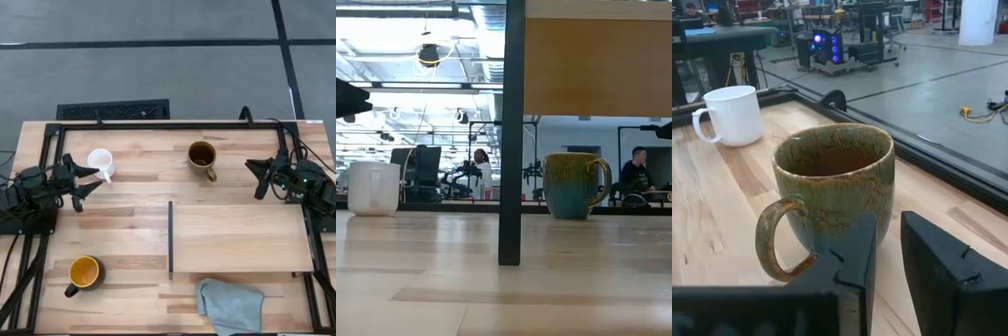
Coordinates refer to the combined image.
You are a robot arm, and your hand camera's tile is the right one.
the olive mug at pixel (831, 190) distance along gripper axis = 3.9 inches
side shift to align with the olive mug at pixel (831, 190) = left by 1.2 inches
